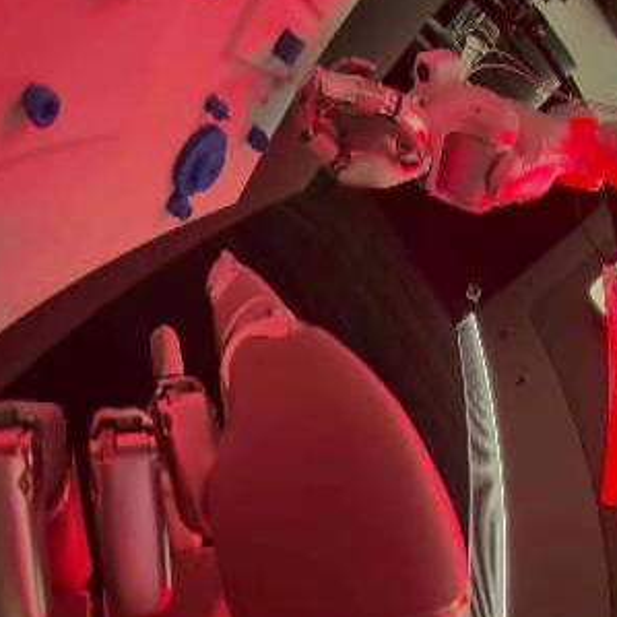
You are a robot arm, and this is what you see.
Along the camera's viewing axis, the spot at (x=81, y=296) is 0.21 m out.
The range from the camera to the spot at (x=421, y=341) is 1.78 m.
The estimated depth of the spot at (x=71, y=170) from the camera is 0.11 m.
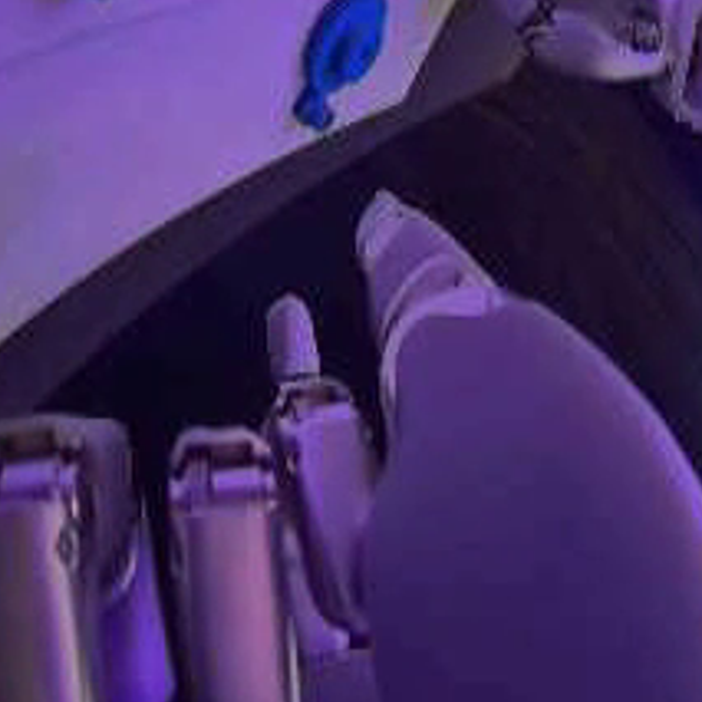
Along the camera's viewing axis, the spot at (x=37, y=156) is 0.13 m out.
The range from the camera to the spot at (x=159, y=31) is 0.14 m.
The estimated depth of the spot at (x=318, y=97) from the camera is 0.26 m.
